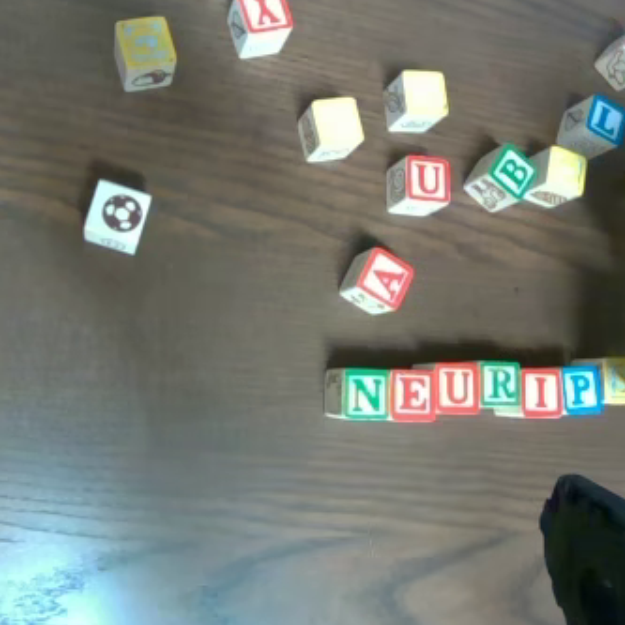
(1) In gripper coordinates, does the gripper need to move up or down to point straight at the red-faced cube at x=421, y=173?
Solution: Down
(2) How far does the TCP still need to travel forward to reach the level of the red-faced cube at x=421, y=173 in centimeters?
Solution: Roughly 31.2 centimetres
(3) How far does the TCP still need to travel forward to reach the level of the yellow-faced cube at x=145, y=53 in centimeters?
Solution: Roughly 31.0 centimetres
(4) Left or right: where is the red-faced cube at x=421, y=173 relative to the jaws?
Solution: Right
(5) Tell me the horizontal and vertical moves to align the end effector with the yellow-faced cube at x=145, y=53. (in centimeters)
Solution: 6.2 centimetres to the left / 4.3 centimetres up
